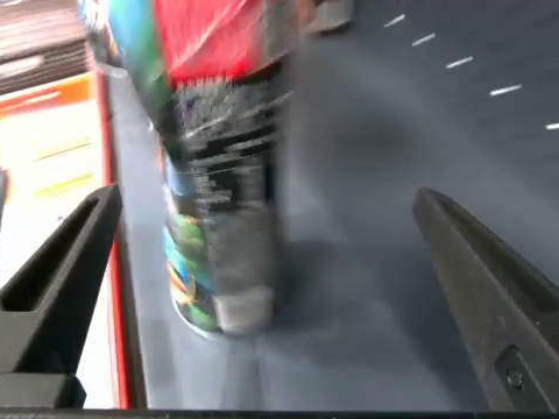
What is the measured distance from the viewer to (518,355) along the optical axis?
3.22 inches

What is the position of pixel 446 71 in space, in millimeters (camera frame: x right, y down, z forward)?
(154, -129, 371)

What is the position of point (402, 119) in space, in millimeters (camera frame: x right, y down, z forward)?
(118, -88, 384)

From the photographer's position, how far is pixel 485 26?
323 millimetres

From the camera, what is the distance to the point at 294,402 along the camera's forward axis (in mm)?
197

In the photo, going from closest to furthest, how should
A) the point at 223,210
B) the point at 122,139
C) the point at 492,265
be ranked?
1. the point at 492,265
2. the point at 223,210
3. the point at 122,139

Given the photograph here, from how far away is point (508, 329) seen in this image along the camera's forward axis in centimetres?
8.5

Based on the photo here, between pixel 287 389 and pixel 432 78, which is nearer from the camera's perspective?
pixel 287 389

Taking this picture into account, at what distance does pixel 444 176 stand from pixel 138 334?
0.265m

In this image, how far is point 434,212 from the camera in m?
0.114

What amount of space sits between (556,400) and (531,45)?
297mm

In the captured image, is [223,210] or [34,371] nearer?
[34,371]

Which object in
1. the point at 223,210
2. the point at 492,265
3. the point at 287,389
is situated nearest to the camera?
the point at 492,265

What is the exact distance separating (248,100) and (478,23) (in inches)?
12.07

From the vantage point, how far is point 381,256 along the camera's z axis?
0.870 feet

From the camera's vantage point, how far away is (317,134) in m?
0.358

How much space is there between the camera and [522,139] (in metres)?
0.315

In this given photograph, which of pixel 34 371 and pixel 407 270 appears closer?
pixel 34 371

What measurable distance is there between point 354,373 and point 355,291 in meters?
0.051

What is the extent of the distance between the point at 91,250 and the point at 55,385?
41 mm

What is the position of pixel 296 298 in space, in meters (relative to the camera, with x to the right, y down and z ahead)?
(0.010, 0.055, 0.238)

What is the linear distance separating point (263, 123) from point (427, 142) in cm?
28.4

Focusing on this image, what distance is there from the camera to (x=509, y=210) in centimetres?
30.2
